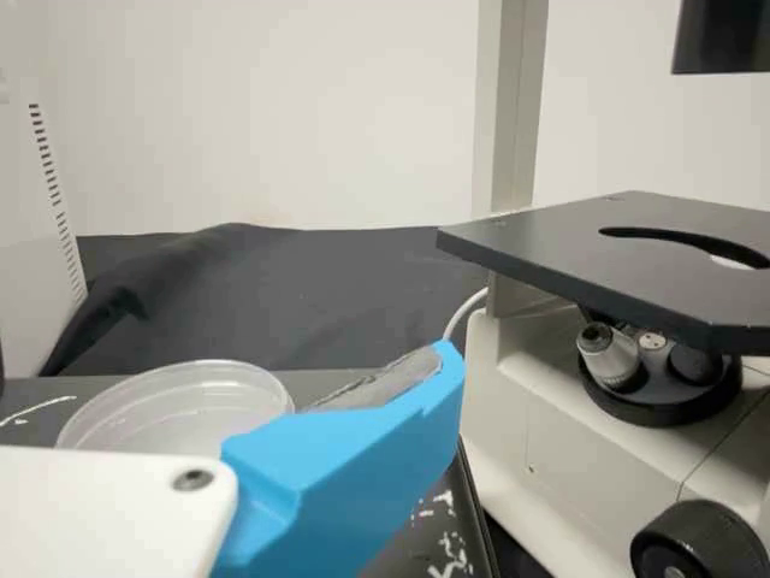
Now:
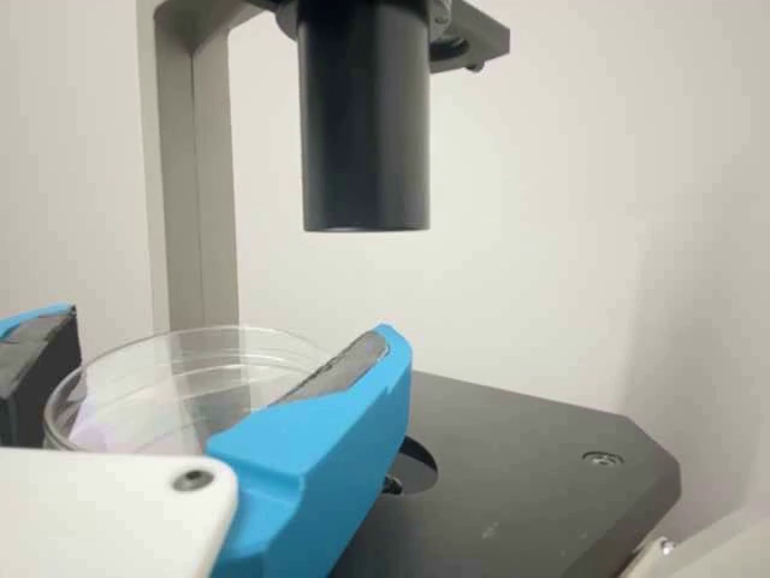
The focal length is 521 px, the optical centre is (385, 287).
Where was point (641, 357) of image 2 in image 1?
out of view
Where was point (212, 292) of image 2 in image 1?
[512, 192]
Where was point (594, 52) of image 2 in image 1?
out of view
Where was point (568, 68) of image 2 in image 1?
out of view
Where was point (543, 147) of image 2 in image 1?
out of view
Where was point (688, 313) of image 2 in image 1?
out of view
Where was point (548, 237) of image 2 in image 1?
out of view
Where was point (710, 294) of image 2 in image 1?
out of view
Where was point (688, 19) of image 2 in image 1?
out of view
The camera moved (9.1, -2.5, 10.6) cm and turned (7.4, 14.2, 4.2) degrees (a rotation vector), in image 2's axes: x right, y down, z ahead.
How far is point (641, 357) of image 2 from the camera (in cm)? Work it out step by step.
Same point in image 1: out of view, so can't triangulate
Estimated depth: about 37.1 cm
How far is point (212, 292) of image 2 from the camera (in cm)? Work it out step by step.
Same point in image 1: (512, 192)
Lens distortion: small
With the camera's turn undone = (512, 192) rotated by (-7.4, -14.2, -4.2) degrees = (375, 258)
Shift in x = 375 - 212 = 163 px
Pixels from centre = 375 - 385 = -10 px
Depth = (focal length * move right - pixels from centre * move ahead) / shift = (521 * 9.1 - (-10) * 10.6) / 163 = (4741.1 - (-106)) / 163 = 4847.1 / 163 = 29.7 cm
